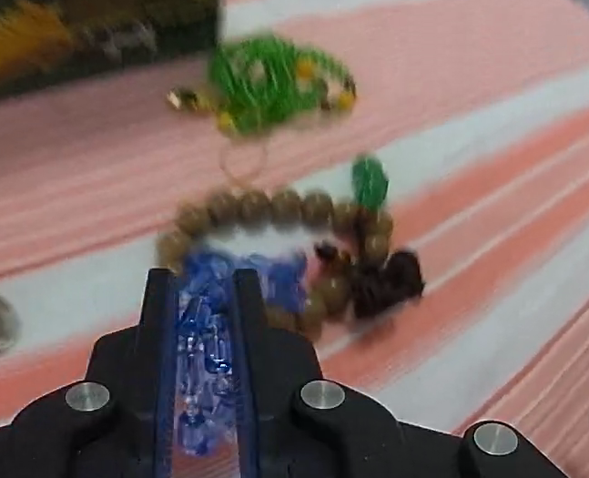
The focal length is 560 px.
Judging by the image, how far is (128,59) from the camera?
0.697ft

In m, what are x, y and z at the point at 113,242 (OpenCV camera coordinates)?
(-0.058, 0.002, 0.174)

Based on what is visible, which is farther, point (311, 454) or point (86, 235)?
point (86, 235)

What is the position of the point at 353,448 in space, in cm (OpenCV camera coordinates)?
(0.9, 2.9, 7.3)

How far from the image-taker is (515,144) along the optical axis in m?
0.26

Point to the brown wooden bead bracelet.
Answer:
[277, 233]

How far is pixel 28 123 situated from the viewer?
0.628 feet

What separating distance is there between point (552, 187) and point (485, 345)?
99mm

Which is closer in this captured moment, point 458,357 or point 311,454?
point 311,454

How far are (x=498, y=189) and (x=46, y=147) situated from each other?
0.609 feet

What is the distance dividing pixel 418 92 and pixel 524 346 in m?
0.13

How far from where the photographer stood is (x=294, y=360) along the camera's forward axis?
9.6cm

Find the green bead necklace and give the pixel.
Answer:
[268,83]

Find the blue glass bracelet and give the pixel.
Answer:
(204, 361)

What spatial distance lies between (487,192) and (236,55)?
12.3 centimetres

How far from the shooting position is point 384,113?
244mm

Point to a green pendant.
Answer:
[372,178]

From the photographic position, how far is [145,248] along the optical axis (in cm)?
17.7

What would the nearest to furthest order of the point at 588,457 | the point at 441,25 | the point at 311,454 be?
the point at 311,454, the point at 588,457, the point at 441,25

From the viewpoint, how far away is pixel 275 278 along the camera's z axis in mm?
164

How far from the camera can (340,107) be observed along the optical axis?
9.35 inches

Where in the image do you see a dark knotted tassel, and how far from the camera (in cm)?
(386,279), 18.2 cm
